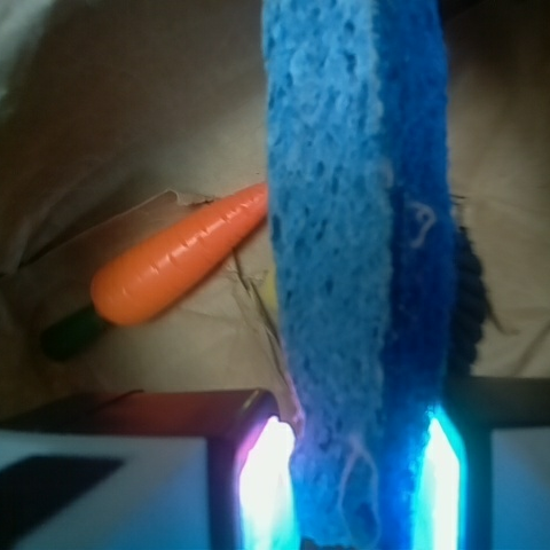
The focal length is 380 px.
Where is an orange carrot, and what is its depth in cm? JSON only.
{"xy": [156, 272], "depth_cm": 15.1}
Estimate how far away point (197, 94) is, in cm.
15.4
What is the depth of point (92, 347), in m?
0.18
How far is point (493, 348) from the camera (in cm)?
18.6
